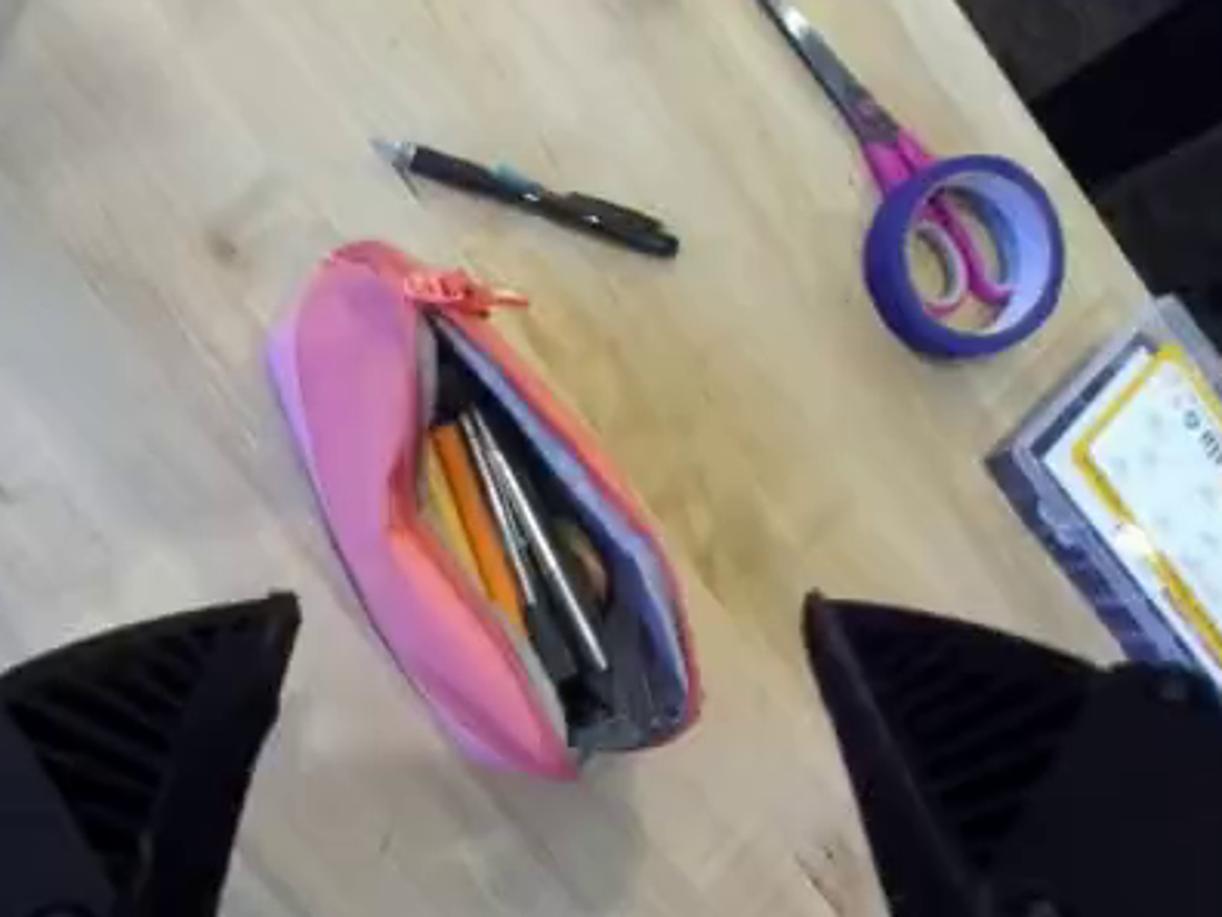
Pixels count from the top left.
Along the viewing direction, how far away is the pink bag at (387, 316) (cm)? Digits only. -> 39.9
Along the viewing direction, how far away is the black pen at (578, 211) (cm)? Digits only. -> 50.9
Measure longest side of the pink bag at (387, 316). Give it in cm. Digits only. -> 22.2
